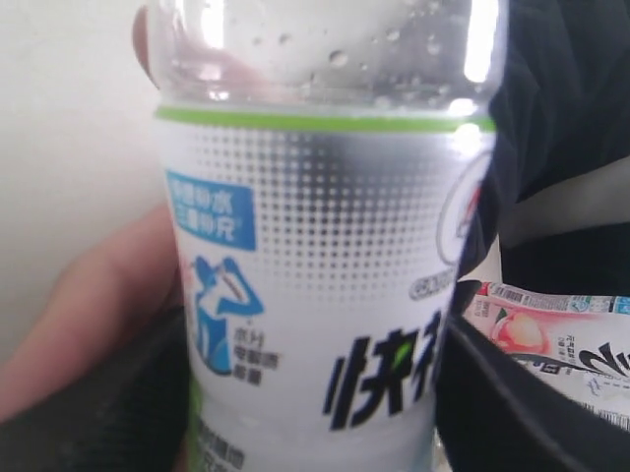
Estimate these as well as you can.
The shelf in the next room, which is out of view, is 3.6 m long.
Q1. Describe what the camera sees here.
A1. A clear plastic bottle with a silvery-white label fills the middle of the view, with a green line along the label's top edge and Chinese characters printed on it. Fingers show behind it on the left, against a pale surface. Dark material is at the upper right, and below that is part of a pink and white printed label or package.

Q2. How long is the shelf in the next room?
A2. 3.6 m.

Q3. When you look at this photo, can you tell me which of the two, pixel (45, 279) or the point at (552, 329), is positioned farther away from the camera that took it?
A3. point at (552, 329)

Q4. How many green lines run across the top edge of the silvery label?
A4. One.

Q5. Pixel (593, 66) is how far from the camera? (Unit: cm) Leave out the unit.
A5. 39

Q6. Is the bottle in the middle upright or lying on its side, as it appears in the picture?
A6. It appears upright.

